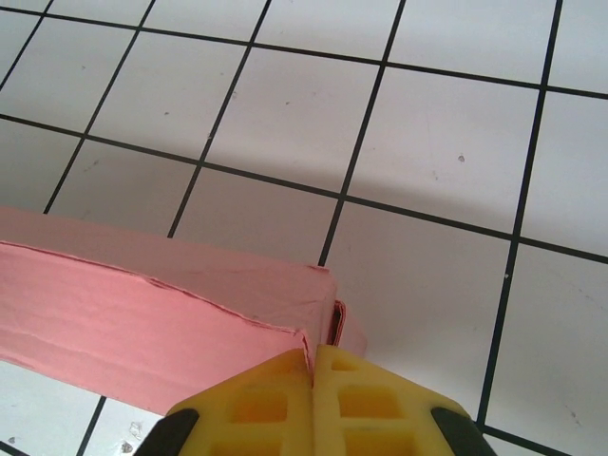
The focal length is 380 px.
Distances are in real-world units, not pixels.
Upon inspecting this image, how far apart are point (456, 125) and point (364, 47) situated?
8.6 cm

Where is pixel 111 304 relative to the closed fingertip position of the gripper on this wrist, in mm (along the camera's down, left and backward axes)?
(-13, 60, -19)

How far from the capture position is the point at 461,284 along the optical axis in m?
0.204

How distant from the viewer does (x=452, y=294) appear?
0.668 feet

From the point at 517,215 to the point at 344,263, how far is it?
0.101 m

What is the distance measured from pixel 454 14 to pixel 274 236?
196 millimetres

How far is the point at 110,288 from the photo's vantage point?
0.110 m

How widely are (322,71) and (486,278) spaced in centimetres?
17.1

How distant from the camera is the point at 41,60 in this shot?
30.9cm

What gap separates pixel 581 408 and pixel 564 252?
7.7 centimetres

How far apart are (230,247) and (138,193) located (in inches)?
3.15

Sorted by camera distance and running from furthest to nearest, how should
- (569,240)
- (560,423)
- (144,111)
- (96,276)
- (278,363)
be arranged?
(144,111) → (569,240) → (560,423) → (96,276) → (278,363)

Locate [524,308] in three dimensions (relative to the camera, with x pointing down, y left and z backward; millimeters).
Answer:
(40, -116, -195)

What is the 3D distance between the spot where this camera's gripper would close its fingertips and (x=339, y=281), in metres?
0.124

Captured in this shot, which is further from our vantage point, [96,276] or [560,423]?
[560,423]

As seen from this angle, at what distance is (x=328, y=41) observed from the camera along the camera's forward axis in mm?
266

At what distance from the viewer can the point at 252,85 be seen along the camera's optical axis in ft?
0.873

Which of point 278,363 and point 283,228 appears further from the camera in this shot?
point 283,228

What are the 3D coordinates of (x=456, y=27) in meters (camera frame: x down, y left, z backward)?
(-0.139, -0.104, -0.252)

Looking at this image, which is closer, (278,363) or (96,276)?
(278,363)

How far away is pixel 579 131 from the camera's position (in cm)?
21.8

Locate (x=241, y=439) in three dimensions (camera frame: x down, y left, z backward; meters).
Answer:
(0.032, 0.010, -0.058)

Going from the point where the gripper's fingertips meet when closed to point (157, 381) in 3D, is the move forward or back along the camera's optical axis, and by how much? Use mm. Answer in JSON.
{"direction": "forward", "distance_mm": 24}

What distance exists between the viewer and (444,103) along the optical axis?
23.7 cm

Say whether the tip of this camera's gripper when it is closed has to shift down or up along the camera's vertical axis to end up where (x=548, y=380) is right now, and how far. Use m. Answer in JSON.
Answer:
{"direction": "down", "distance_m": 0.039}

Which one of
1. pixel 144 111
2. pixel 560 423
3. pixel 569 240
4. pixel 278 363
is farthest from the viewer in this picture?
pixel 144 111

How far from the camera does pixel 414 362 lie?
197 mm
